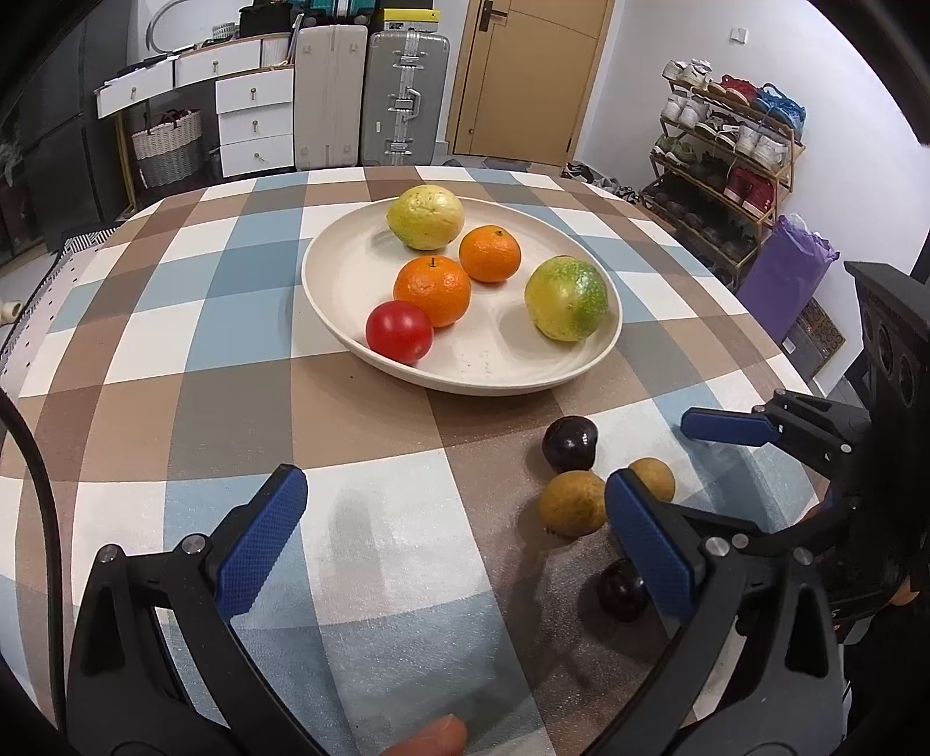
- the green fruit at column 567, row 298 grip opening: 5.2 centimetres.
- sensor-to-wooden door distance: 167.9 centimetres.
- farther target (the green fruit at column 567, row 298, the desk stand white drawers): The desk stand white drawers.
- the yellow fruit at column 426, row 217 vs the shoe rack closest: The yellow fruit.
